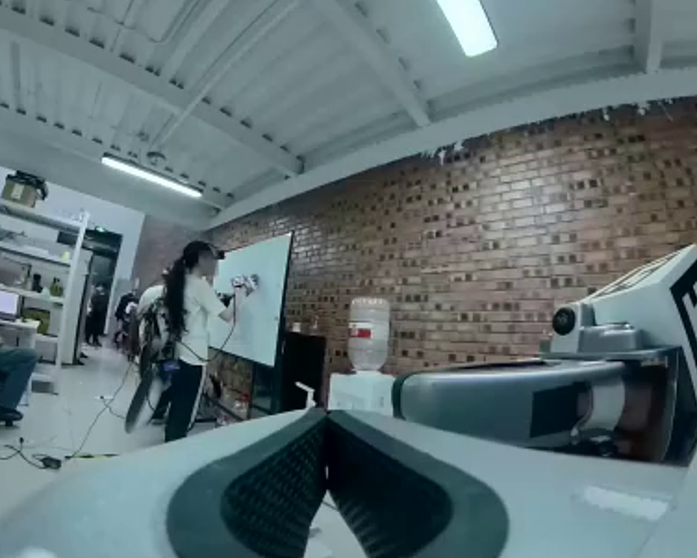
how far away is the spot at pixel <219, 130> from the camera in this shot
2.08 metres
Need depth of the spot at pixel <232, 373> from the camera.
2.10 metres
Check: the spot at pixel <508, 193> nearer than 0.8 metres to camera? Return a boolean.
false
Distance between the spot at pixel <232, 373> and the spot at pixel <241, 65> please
2.37 metres
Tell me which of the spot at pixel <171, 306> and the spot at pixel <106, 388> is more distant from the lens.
the spot at pixel <106, 388>
